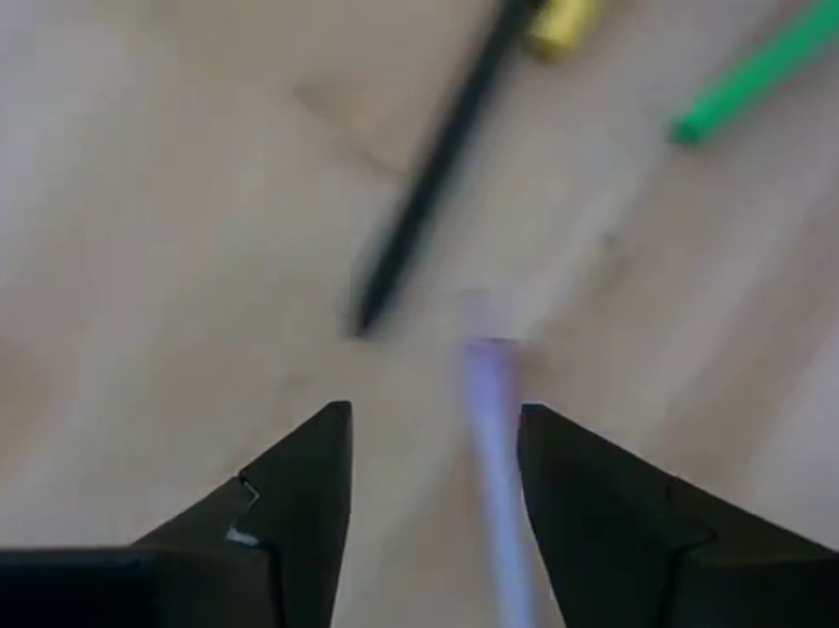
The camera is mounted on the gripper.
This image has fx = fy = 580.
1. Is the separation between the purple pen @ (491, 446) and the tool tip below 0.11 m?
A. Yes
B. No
A.
